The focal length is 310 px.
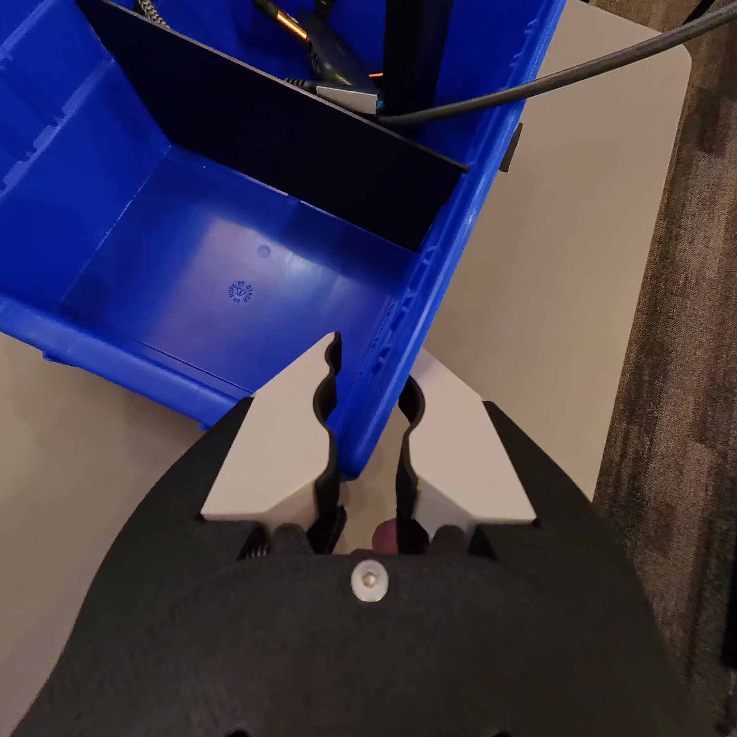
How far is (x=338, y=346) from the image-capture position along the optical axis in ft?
0.418

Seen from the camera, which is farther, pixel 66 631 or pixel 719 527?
pixel 719 527

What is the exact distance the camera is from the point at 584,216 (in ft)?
0.754

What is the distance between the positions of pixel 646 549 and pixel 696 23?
1.326 meters

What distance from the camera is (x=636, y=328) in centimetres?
109.6

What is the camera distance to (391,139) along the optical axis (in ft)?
0.448

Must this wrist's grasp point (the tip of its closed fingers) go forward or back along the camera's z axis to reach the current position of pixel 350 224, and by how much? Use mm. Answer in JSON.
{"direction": "forward", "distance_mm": 54}

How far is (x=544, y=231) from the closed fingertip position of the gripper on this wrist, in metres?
0.169

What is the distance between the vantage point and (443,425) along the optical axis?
85 mm

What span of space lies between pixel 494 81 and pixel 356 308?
165 mm

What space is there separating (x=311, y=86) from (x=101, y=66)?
0.359ft

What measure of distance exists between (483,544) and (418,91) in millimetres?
228

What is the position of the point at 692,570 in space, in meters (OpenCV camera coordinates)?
(1.005, 0.628, 0.959)

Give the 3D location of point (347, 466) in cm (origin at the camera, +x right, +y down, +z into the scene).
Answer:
(-0.7, 3.3, 10.3)

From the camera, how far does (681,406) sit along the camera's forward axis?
41.52 inches

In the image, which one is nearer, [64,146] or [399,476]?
[399,476]

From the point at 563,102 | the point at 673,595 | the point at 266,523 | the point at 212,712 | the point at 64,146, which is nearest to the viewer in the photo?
the point at 212,712

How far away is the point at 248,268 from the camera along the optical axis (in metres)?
0.198

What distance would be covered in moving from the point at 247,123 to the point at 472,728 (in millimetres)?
226

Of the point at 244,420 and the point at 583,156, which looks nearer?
the point at 244,420

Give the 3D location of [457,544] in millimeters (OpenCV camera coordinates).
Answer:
(17, 33, 58)

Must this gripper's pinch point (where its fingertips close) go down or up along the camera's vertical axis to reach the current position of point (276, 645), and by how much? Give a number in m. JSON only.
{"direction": "down", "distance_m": 0.053}

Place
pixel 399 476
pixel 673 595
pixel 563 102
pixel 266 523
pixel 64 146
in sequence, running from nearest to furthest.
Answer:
pixel 266 523, pixel 399 476, pixel 64 146, pixel 563 102, pixel 673 595

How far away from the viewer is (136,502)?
0.174 metres

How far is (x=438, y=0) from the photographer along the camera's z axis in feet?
0.483

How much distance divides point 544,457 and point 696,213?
178.8 cm

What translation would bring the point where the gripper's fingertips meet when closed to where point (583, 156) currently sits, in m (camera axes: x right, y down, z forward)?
(0.166, -0.149, 0.087)
